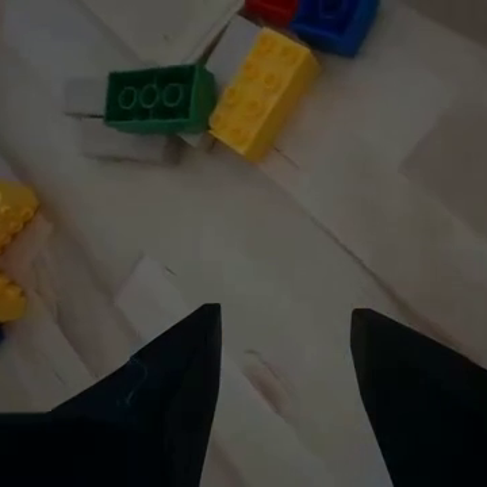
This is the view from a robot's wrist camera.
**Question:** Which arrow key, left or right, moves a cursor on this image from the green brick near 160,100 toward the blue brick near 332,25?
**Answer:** right

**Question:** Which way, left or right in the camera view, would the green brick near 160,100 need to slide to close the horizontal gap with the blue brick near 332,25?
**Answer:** right

